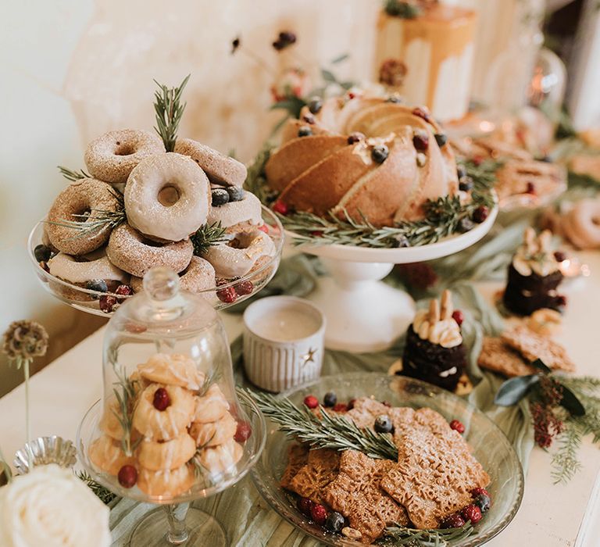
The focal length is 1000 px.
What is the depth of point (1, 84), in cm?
107.4
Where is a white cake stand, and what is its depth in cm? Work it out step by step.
Pixel: (367, 293)
Endpoints: (326, 316), (497, 213)
Size in the image = √((497 − 326)² + (316 − 213)²) = 200 px
Real size ≈ 25.2 cm
Depth = focal length × real size / size in the image = 1000 × 25.2 / 200 = 126.0 cm
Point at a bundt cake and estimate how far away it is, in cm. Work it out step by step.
Pixel: (362, 161)
Endpoints: (269, 159), (455, 164)
Size in the image = √((455 − 269)² + (164 − 159)²) = 186 px
Real size ≈ 21.8 cm
Depth = focal length × real size / size in the image = 1000 × 21.8 / 186 = 117.2 cm
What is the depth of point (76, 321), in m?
1.268
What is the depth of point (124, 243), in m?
0.932
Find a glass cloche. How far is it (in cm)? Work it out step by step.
Pixel: (169, 401)
Endpoints: (162, 267), (176, 534)
Size in the image = √((176 − 162)² + (534 − 267)²) = 267 px
Real size ≈ 23.1 cm
Depth = focal length × real size / size in the image = 1000 × 23.1 / 267 = 86.5 cm
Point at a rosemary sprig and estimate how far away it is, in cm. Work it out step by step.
Pixel: (323, 428)
Endpoints: (242, 389), (397, 455)
Size in the image = √((397 − 242)² + (455 − 389)²) = 168 px
Real size ≈ 17.1 cm
Depth = focal length × real size / size in the image = 1000 × 17.1 / 168 = 101.8 cm
